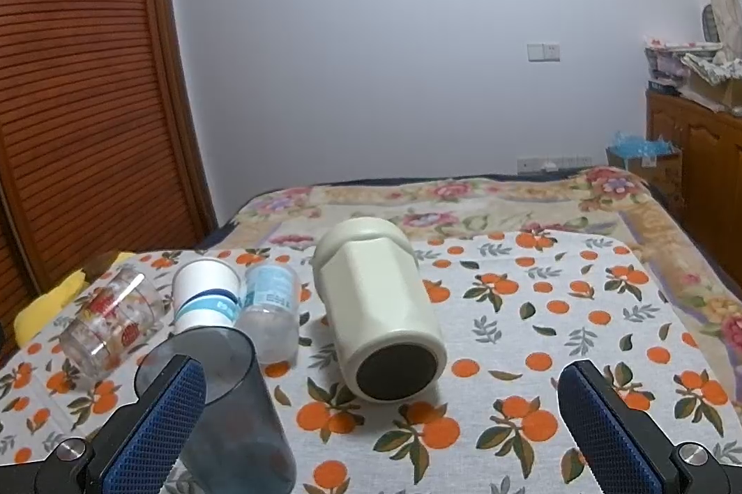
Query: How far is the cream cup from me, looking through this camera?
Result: The distance from the camera to the cream cup is 267 mm.
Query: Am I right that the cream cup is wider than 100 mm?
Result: no
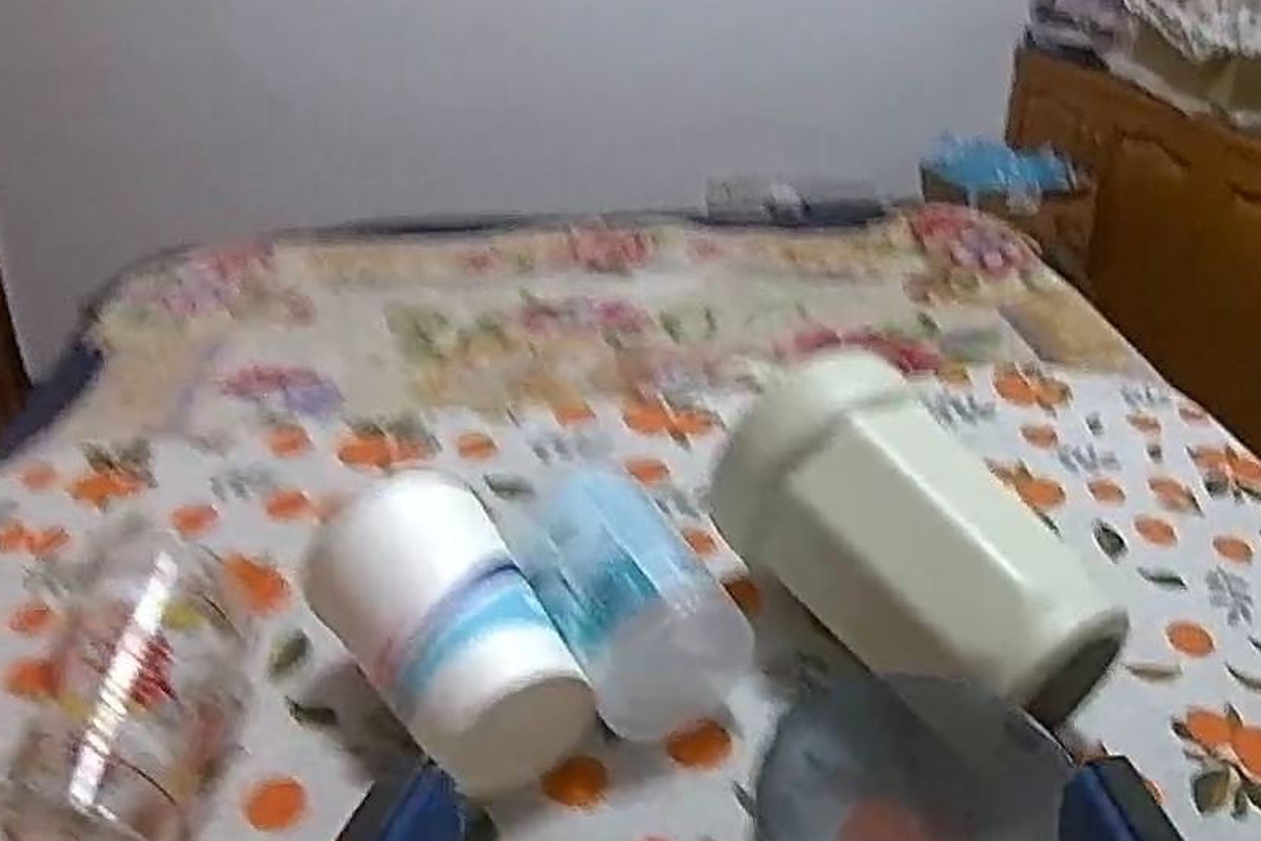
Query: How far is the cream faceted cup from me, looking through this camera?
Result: The distance from the camera to the cream faceted cup is 295 mm.
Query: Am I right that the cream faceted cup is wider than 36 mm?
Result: yes
